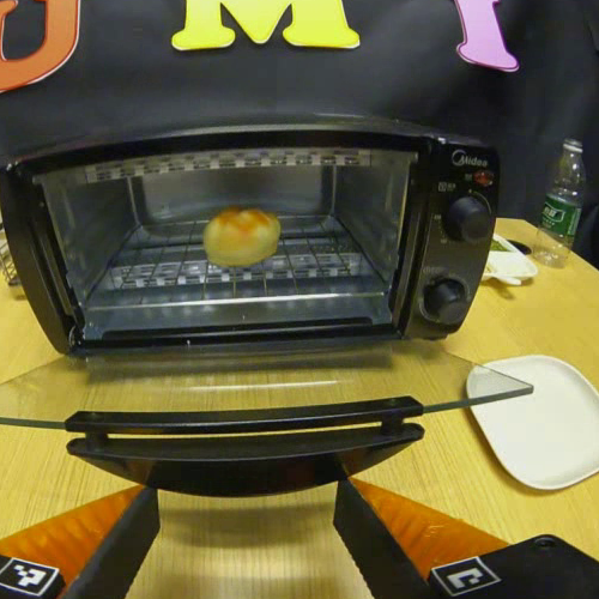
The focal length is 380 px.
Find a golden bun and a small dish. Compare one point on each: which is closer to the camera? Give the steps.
Golden bun: at (243, 237), depth ≈ 29.6 cm
Small dish: at (510, 267), depth ≈ 36.6 cm
Compare the depths: 29.6 < 36.6
Closer to the camera: golden bun
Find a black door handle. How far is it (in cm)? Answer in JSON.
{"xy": [243, 423], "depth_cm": 11.6}
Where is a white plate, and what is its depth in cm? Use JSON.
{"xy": [551, 423], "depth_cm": 20.5}
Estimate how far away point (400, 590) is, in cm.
7.0
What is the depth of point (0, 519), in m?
0.173
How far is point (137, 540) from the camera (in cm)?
11.0
